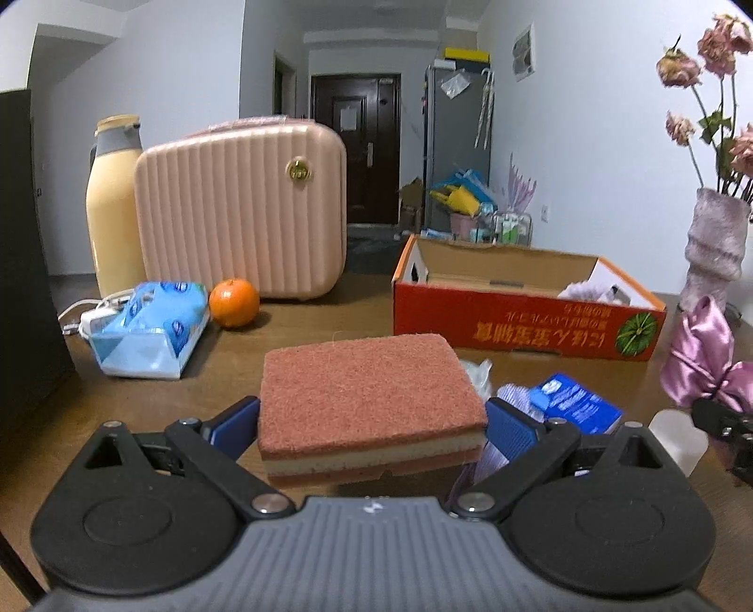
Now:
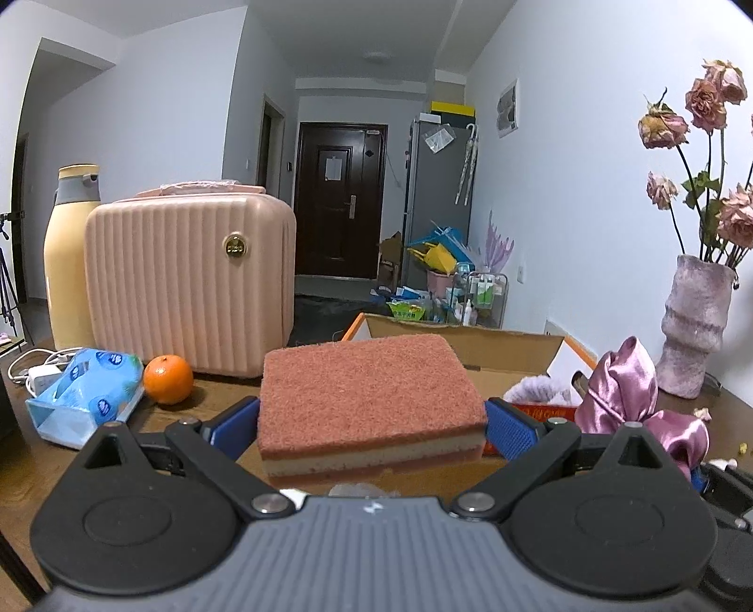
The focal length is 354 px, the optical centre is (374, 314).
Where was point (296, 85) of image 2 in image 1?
[305, 39]
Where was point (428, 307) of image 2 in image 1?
hidden
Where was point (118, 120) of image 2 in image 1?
[127, 90]
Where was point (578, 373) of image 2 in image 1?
[615, 287]
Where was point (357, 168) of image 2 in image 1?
[372, 117]
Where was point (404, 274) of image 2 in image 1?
[427, 217]
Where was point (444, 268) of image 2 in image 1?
[468, 209]
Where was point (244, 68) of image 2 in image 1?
[253, 27]
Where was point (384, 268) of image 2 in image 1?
[405, 213]
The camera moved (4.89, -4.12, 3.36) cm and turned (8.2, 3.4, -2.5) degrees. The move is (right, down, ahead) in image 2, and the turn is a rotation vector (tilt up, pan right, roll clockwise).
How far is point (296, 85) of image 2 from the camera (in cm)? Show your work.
In image 1: (305, 39)
Lens distortion: too large to triangulate
Depth: about 379.9 cm
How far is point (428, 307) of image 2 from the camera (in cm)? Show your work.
In image 1: hidden, so can't triangulate
Depth: about 270.4 cm
